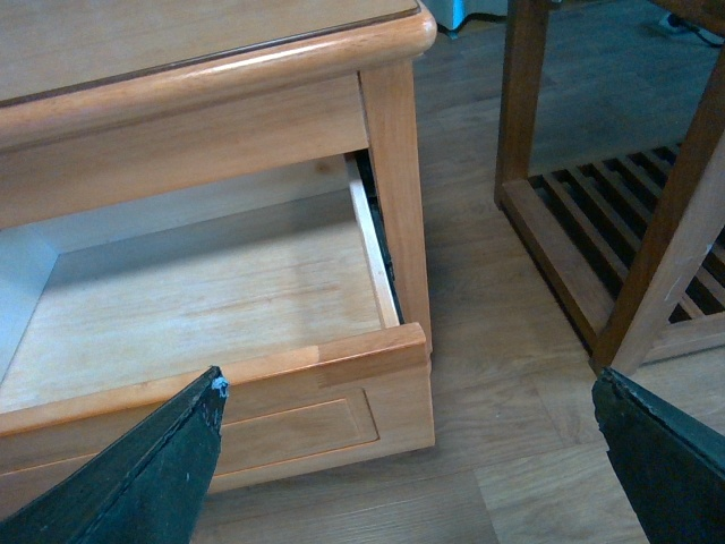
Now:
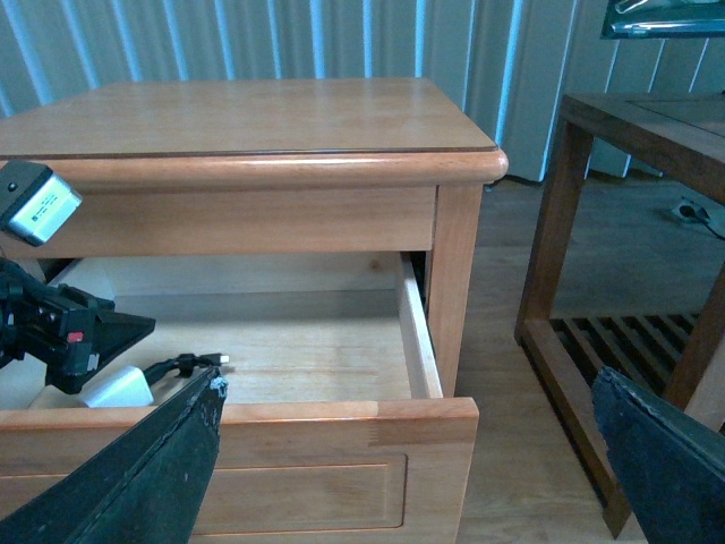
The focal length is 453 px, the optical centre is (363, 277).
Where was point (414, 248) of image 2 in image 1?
[349, 149]
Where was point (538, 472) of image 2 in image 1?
[527, 333]
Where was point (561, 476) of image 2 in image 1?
[549, 334]
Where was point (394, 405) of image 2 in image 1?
[336, 346]
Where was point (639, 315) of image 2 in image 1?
[621, 155]
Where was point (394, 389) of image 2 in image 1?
[358, 301]
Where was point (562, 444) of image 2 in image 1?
[548, 303]
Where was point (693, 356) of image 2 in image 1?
[668, 207]
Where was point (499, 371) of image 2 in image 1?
[481, 240]
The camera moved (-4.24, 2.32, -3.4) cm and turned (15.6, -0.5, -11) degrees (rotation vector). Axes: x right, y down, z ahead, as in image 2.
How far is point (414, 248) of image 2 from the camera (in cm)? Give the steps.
Match in image 1: (349, 149)
Lens distortion: small
With the camera's turn undone = (349, 149) rotated by (-15.6, 0.5, 11) degrees = (366, 275)
Shift in x = 366 - 414 = -48 px
Pixels from centre = 366 - 363 = 3 px
Depth = (focal length × move right - pixels from centre × move ahead) / shift = (453 × (-4.24) - 3 × (-3.4)) / (-48) = (-1920.72 - (-10.2)) / (-48) = -1910.52 / (-48) = 39.8 cm
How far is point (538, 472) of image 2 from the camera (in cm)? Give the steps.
Match in image 1: (527, 333)
Lens distortion: small
With the camera's turn undone = (527, 333) rotated by (-15.6, 0.5, 11) degrees = (518, 500)
Shift in y = 500 - 472 = 28 px
Pixels from centre = 500 - 277 = 223 px
Depth = (focal length × move down - pixels from centre × move ahead) / shift = (453 × 2.32 - 223 × (-3.4)) / 28 = (1050.96 - (-758.2)) / 28 = 1809.16 / 28 = 64.6 cm
